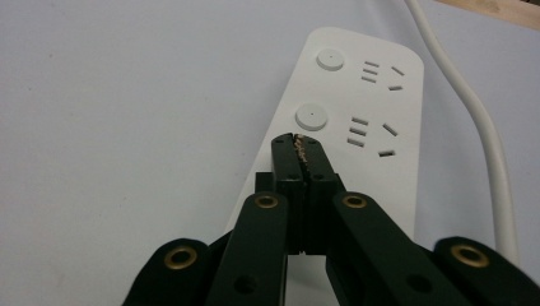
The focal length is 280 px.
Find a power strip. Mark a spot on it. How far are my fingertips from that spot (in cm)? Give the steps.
Where the fingertips would meet: pixel (291, 169), depth ≈ 11.2 cm
Power strip: pixel (352, 102), depth ≈ 13.6 cm
Ahead = object depth - fingertip depth = 13.6 - 11.2 = 2.4 cm
Right of the fingertips ≈ 3.2 cm
Down from the fingertips ≈ -3.1 cm
Straight-line distance = √(ahead² + right² + down²) = √(2.4² + 3.2² + (-3.1)²) = 5.1 cm
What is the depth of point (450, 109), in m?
0.182
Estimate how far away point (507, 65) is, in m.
0.210
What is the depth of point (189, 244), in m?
0.062
